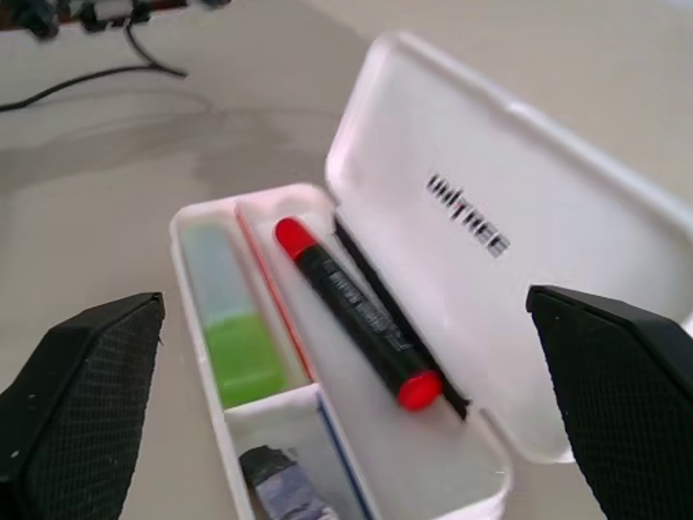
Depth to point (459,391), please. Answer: Looks like 218 millimetres.
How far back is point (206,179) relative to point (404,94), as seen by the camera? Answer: By about 97 millimetres.
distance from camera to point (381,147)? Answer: Its depth is about 294 millimetres.
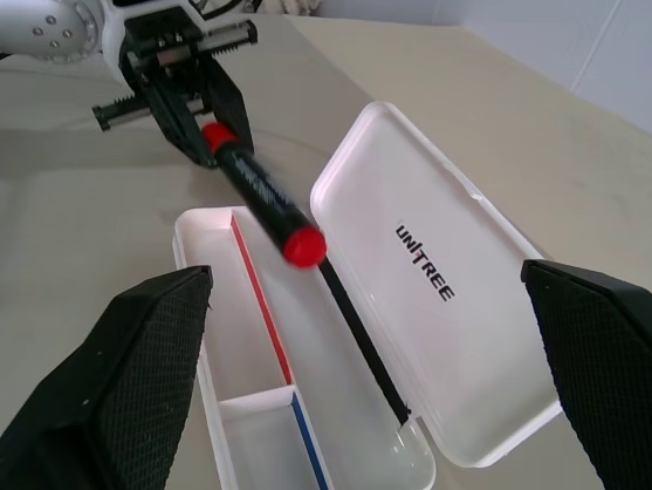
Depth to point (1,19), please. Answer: Looks like 291 millimetres.
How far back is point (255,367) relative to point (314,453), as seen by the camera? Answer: By about 38 millimetres.
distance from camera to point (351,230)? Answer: Its depth is about 301 millimetres.
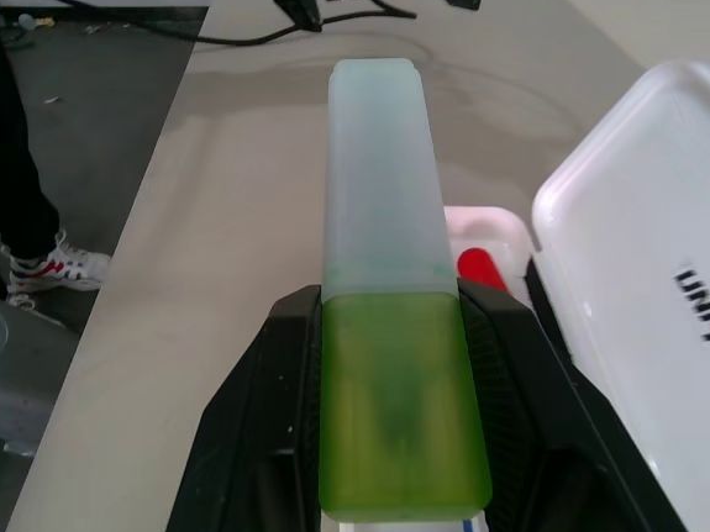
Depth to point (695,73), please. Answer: Looks like 190 millimetres.
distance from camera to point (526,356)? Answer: Its depth is about 69 millimetres.
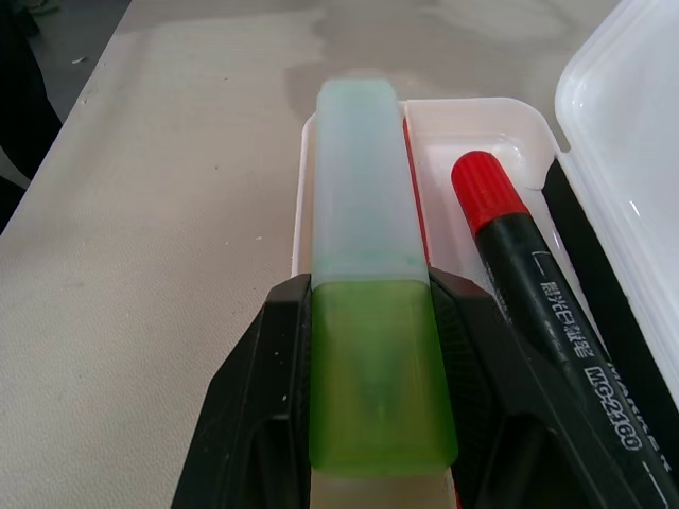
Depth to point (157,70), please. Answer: Looks like 232 millimetres.
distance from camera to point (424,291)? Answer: Its depth is about 87 millimetres.
